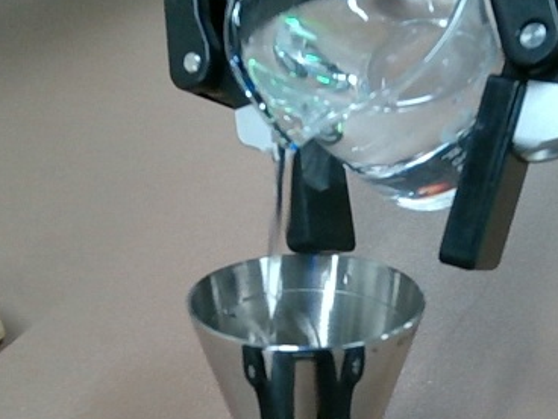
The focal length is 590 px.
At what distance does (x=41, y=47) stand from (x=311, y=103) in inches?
14.20

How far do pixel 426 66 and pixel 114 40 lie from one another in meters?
0.379

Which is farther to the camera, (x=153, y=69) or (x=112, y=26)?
(x=112, y=26)

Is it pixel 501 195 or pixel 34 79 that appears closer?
pixel 501 195

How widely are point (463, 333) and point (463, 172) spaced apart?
15.2 centimetres

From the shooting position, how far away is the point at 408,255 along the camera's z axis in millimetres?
300

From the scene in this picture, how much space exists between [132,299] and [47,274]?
0.041 metres

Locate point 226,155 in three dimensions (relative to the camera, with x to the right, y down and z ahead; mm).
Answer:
(-30, -31, 358)

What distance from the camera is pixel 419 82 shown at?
12.5cm

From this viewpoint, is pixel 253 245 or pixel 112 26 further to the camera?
pixel 112 26

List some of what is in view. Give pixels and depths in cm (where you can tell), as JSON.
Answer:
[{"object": "glass cup", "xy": [369, 53]}, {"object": "steel jigger", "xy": [304, 363], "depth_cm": 9.5}]

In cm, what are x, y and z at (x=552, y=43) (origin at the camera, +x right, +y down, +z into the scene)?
(5.7, -3.5, 12.1)

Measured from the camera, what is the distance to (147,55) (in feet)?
1.467

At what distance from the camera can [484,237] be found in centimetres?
12.6

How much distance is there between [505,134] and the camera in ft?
0.412

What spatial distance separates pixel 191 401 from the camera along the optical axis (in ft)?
0.744

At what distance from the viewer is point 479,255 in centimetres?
12.6

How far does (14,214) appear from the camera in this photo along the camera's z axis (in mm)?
305
